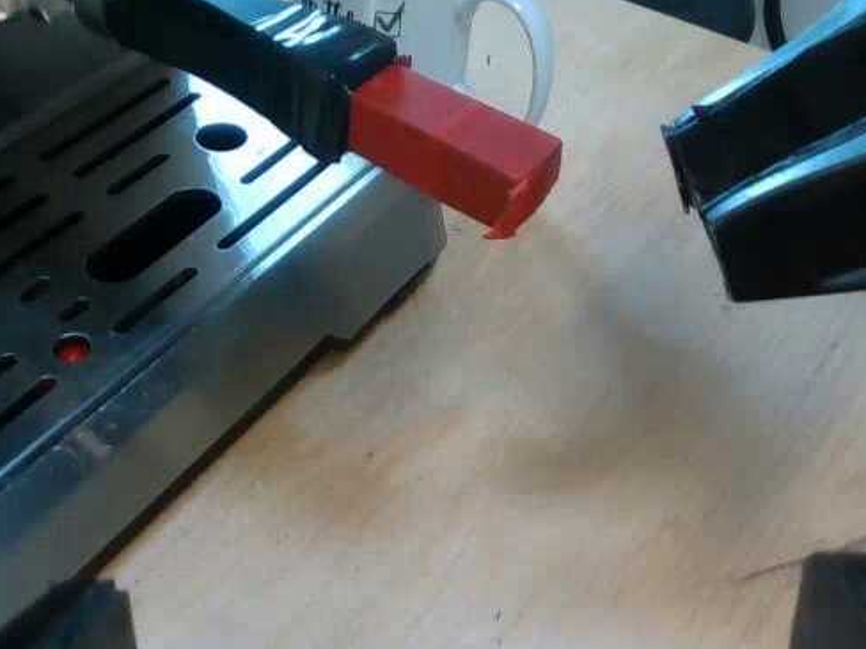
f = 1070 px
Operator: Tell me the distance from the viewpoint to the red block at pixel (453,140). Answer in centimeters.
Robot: 23.3 cm
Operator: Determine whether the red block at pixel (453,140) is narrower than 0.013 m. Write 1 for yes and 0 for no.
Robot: 0
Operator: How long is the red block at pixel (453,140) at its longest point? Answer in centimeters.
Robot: 4.8 cm
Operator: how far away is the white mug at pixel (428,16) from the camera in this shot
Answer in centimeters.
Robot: 44.0 cm
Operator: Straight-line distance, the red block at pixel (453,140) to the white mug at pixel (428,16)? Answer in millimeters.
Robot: 231 mm
